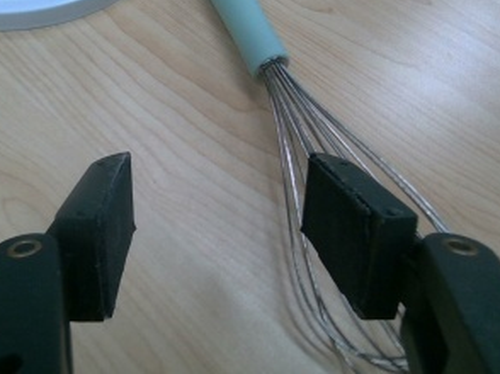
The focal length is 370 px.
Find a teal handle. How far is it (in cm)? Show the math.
Position in the image: (247, 17)
Edges: (225, 23), (259, 4)
Size in the image = sqrt((259 - 225)**2 + (23 - 4)**2) = 39 px
Actual size ~ 2.1 cm
Distance from the camera = focal length * actual size / size in the image = 370 * 2.1 / 39 = 19.9 cm
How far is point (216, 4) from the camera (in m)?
0.221
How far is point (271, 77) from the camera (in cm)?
19.4
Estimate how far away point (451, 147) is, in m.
0.208
